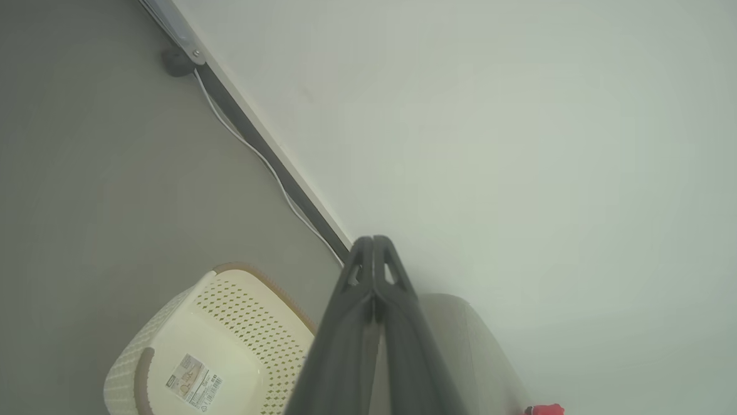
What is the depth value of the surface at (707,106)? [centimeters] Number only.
55.9
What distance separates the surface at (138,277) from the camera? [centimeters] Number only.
47.6
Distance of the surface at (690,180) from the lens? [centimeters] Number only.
63.2
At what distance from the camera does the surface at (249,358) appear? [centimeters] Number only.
56.8
